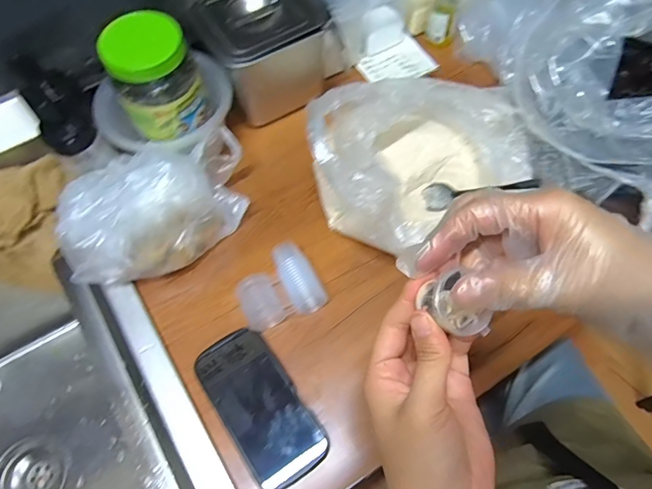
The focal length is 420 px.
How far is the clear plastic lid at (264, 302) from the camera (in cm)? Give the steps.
Edges: (251, 275), (270, 328)
Real size across the view ≈ 6.3 cm
Apparent size = √((270 - 251)² + (328 - 275)²) = 56 px
Depth = focal length × real size / apparent size = 420 × 6.3 / 56 = 47.2 cm
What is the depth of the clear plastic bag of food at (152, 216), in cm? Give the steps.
Edges: (56, 207), (248, 206)
Real size across the view ≈ 22.6 cm
Apparent size = √((248 - 56)² + (207 - 206)²) = 192 px
Depth = focal length × real size / apparent size = 420 × 22.6 / 192 = 49.4 cm
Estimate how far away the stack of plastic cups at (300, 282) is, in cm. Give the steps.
Edges: (279, 244), (316, 310)
Real size across the view ≈ 8.8 cm
Apparent size = √((316 - 279)² + (310 - 244)²) = 76 px
Depth = focal length × real size / apparent size = 420 × 8.8 / 76 = 48.6 cm
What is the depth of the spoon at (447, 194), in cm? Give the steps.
Edges: (421, 192), (538, 187)
Real size across the view ≈ 13.8 cm
Apparent size = √((538 - 421)² + (192 - 187)²) = 117 px
Depth = focal length × real size / apparent size = 420 × 13.8 / 117 = 49.5 cm
